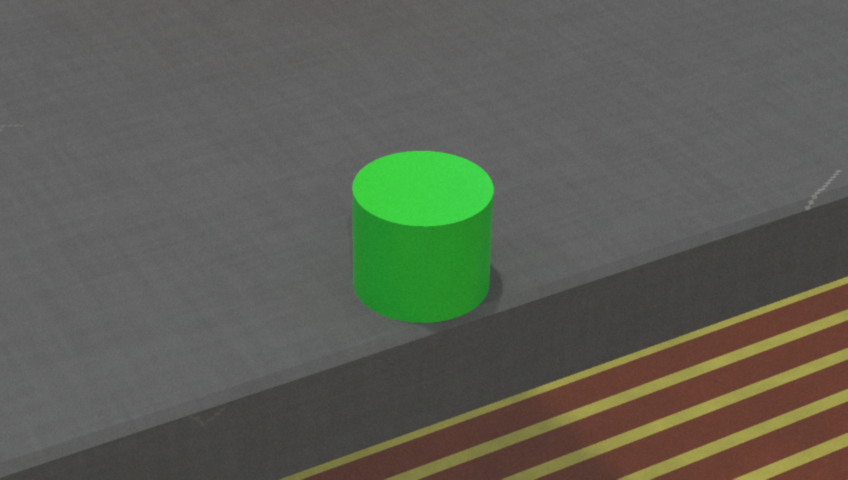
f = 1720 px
How far does the camera sit from the cylinder near column 422, row 236?
A) 366 mm
B) 224 mm
A
please estimate depth for the spot at column 238, row 61
A) 478 mm
B) 873 mm
C) 262 mm
A
Tell me the distance from the viewpoint to the spot at column 791, row 340.
A) 2635 mm
B) 1725 mm
B
Depth ordering question: the spot at column 178, row 142 in front of the spot at column 481, row 176 relative to the camera?
A) No
B) Yes
A
